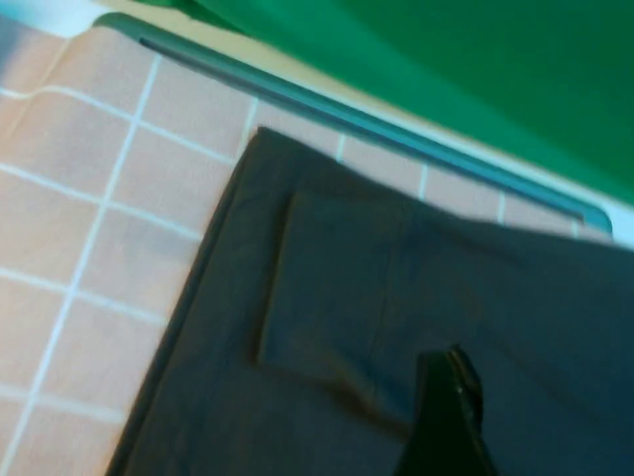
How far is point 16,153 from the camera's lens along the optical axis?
259 mm

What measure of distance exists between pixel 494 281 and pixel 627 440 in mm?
101

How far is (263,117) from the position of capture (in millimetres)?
298

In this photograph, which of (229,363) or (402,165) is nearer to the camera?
(229,363)

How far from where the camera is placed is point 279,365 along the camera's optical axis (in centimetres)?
25.3

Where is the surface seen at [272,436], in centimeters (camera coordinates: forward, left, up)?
(24.4, 1.8, -8.1)

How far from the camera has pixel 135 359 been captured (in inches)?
9.65

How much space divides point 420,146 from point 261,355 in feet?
0.450

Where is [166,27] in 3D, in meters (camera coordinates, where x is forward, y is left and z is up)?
(0.298, 0.073, 0.103)

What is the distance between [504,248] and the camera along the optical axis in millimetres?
304

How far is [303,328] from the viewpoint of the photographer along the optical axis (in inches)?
10.20

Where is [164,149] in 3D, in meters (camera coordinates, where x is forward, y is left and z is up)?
(0.279, 0.070, 0.041)

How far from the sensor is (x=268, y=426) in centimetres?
24.5

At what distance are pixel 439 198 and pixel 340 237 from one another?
6.6cm

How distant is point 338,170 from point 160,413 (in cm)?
13.7

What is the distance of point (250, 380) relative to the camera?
0.249 meters

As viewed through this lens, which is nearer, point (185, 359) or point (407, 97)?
point (185, 359)

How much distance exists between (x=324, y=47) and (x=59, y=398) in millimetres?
199

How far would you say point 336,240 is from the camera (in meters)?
0.276

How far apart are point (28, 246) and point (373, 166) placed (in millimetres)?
163
